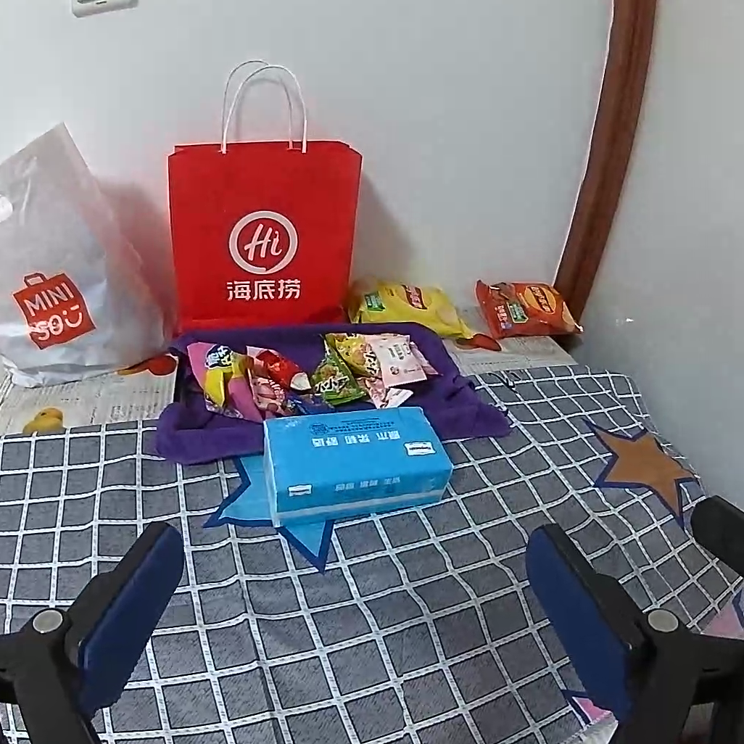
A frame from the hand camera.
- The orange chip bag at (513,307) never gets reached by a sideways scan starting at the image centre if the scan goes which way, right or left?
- Left.
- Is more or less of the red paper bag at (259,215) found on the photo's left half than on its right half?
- More.
